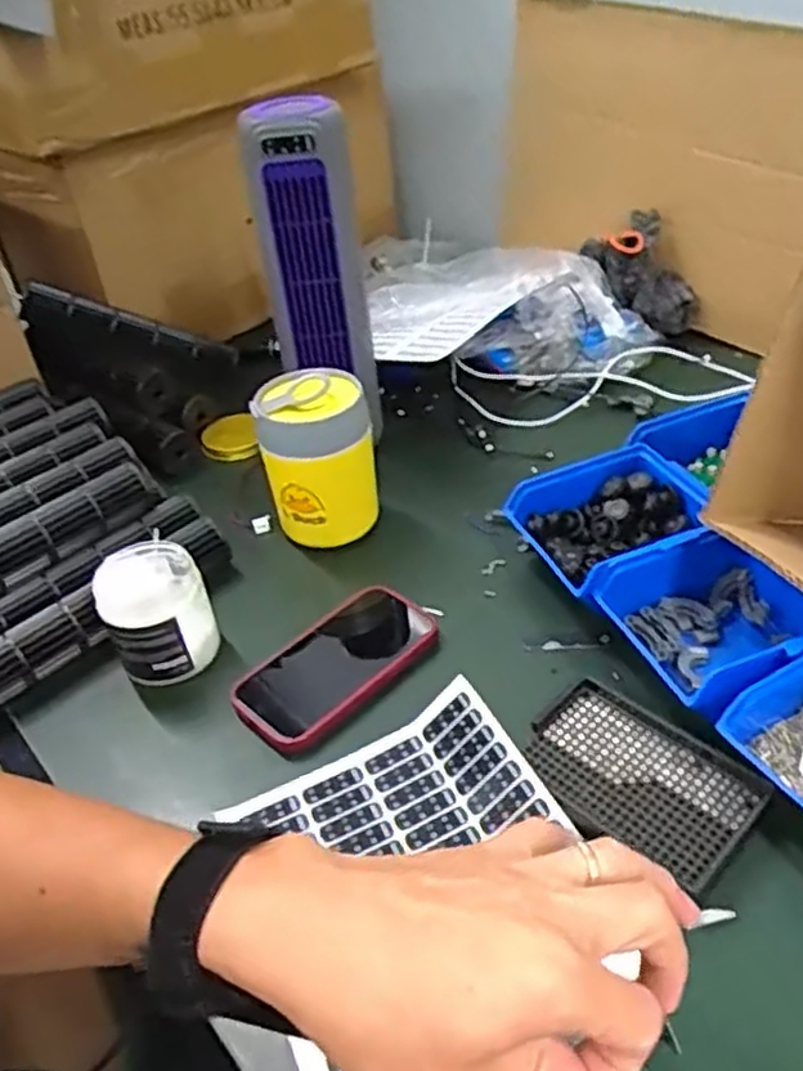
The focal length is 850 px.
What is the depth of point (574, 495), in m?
0.627
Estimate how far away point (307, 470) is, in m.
0.676
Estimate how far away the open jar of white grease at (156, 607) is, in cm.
63.4
